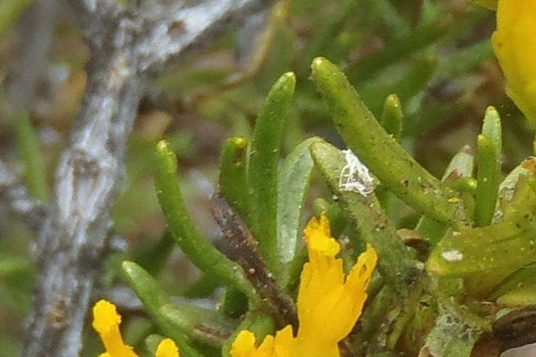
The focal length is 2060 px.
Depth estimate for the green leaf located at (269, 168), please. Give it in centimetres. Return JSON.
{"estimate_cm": 11}
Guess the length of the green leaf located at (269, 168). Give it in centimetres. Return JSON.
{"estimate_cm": 1}
